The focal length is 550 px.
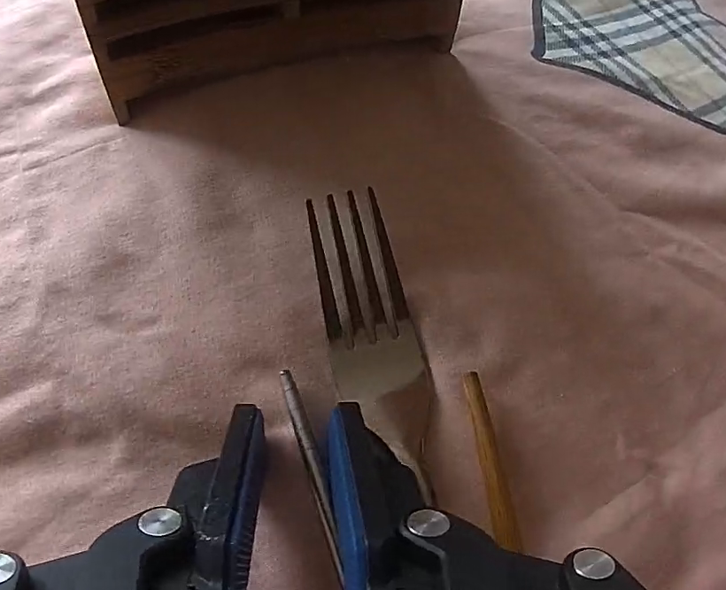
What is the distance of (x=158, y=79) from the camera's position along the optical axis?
0.169m

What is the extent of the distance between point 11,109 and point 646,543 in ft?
0.839

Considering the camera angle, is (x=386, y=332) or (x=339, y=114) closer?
(x=386, y=332)

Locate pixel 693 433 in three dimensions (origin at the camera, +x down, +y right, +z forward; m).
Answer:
(0.039, 0.095, 0.131)

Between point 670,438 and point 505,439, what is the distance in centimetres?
5.1

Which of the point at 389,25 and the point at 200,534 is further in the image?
the point at 389,25

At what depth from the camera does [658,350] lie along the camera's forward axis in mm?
145

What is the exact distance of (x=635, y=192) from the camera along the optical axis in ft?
0.583

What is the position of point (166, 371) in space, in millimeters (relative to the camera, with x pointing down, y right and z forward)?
(19, -48, 128)

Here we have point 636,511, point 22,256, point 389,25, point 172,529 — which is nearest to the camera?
point 172,529

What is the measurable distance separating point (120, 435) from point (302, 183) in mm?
90

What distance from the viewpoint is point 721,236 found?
171mm

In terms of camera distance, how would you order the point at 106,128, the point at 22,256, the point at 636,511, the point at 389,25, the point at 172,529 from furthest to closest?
1. the point at 389,25
2. the point at 106,128
3. the point at 22,256
4. the point at 636,511
5. the point at 172,529

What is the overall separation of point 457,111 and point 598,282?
0.080 meters

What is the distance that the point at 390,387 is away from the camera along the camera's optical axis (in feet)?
0.433

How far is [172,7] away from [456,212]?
0.362 ft

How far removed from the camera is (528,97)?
199 millimetres

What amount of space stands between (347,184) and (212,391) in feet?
0.246

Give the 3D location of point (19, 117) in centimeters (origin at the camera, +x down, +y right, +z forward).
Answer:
(-6.8, -13.0, 17.1)

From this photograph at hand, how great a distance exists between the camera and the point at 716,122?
20.7 centimetres

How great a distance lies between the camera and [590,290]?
15.4 centimetres

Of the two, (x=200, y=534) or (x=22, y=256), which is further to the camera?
(x=22, y=256)

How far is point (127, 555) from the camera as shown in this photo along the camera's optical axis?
0.069m
